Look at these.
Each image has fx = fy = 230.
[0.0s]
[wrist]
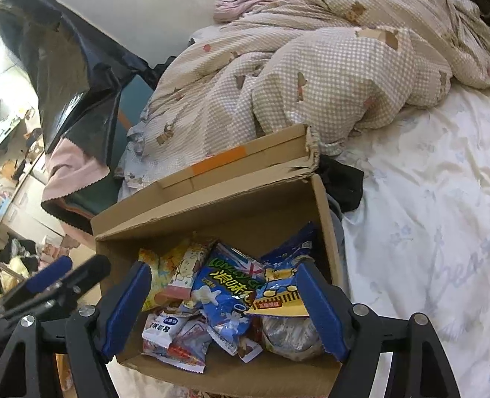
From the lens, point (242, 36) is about 434 mm away.
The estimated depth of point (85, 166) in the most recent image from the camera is 504 mm.
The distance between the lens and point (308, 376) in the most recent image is 161 mm.
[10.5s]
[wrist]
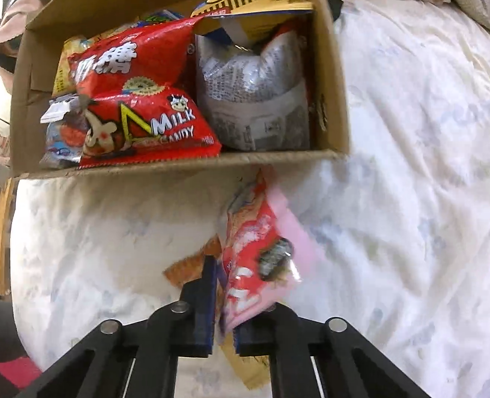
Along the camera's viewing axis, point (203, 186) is 181 mm out.
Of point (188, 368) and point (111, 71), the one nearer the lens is point (111, 71).
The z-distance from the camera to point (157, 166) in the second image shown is 105 mm.
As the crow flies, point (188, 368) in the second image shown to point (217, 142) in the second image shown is 166 mm.
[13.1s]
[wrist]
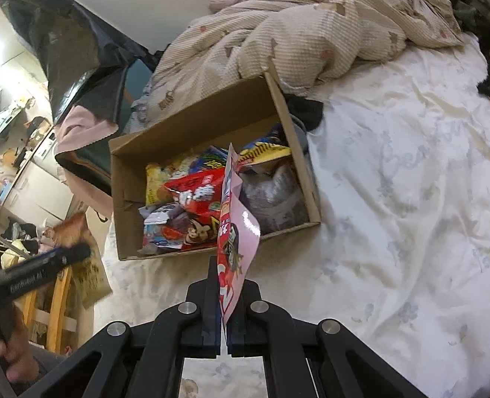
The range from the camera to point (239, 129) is 358 mm.
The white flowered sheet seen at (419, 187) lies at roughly 220 mm from the camera.
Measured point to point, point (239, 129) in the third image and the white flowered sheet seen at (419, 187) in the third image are 278 mm apart.
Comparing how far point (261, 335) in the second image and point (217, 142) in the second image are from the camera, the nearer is point (261, 335) in the second image.
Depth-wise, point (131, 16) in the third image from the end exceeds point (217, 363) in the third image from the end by 770 mm.
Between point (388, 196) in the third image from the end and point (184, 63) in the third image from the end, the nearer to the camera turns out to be point (388, 196) in the third image from the end.
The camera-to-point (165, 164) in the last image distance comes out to 412 mm.
